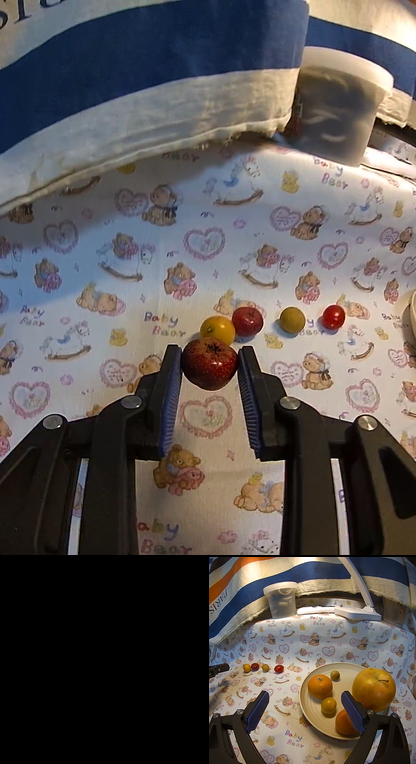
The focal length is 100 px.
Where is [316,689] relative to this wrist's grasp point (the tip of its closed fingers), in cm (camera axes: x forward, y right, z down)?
(4.7, 1.6, 1.1)

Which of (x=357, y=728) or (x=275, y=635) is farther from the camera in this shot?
(x=275, y=635)

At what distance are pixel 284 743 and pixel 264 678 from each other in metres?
0.188

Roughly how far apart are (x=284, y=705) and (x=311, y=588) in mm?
313

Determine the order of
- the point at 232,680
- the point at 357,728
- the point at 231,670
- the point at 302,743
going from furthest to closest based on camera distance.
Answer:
1. the point at 231,670
2. the point at 232,680
3. the point at 302,743
4. the point at 357,728

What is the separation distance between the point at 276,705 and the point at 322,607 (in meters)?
0.289

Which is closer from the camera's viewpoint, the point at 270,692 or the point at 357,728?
the point at 357,728

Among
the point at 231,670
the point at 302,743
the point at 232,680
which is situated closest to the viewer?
the point at 302,743

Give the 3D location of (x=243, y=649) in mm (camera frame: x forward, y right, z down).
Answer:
(319, -275, -47)

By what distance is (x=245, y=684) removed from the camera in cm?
22.9

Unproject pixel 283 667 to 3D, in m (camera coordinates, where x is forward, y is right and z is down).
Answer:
(0.273, -0.084, 0.020)

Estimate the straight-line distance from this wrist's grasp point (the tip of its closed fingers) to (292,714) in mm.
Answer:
77

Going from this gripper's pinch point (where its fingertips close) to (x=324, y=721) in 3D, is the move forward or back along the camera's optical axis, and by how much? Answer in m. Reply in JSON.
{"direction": "forward", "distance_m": 0.019}

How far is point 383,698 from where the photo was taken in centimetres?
10.7

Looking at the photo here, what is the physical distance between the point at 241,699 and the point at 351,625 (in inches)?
12.99

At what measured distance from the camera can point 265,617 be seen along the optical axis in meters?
0.294

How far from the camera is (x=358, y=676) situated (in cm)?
15.4

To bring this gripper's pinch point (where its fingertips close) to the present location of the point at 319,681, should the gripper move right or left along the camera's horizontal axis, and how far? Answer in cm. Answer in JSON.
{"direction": "right", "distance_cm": 2.2}

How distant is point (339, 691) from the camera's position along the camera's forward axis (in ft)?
0.664

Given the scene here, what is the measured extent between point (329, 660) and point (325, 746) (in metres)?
0.218

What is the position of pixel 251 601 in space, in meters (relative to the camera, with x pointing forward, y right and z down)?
(0.207, -0.176, -0.177)

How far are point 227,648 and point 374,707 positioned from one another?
0.555m

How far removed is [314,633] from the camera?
9.61 inches

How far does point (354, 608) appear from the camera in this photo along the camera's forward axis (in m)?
0.229

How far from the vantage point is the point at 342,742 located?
0.367 feet

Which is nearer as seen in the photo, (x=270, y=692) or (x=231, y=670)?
(x=270, y=692)

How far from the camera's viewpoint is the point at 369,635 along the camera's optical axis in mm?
217
